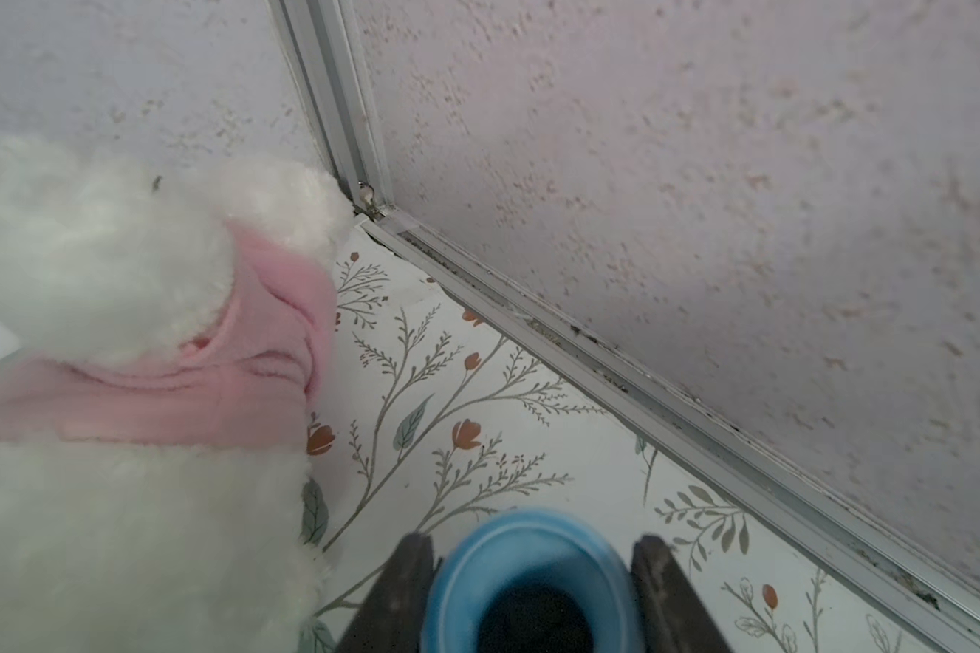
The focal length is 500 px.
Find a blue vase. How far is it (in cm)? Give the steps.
Pixel: (532, 550)
Endpoints: (425, 623), (640, 623)
Span in pixels = 640 - 425 = 215 px
True span ≈ 3.4 cm
Distance = focal length · true span / span in pixels = 500 · 3.4 / 215 = 7.9 cm
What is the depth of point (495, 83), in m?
0.289
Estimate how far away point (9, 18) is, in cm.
25.7
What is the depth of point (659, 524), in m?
0.221
